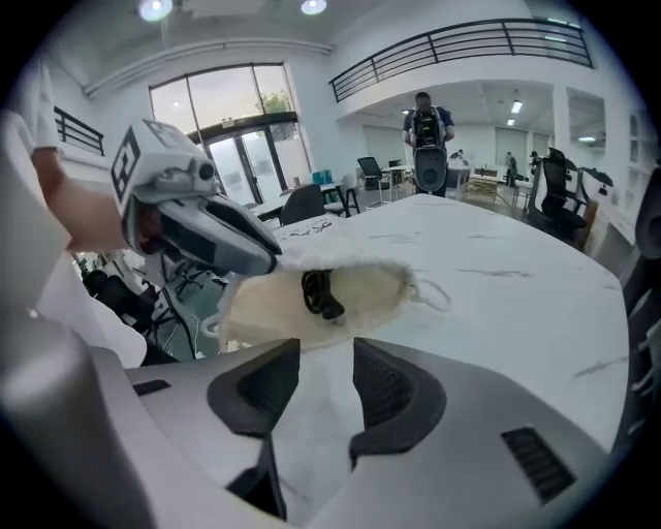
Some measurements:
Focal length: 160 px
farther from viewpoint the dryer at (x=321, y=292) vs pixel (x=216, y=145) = pixel (x=216, y=145)
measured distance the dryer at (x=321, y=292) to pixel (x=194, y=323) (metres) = 2.30
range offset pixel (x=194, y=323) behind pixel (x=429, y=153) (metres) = 0.41
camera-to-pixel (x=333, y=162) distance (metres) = 4.42
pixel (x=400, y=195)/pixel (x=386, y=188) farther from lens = pixel (x=400, y=195)
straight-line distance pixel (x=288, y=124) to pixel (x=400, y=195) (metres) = 3.61
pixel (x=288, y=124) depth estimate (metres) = 3.48
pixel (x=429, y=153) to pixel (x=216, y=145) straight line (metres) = 4.29
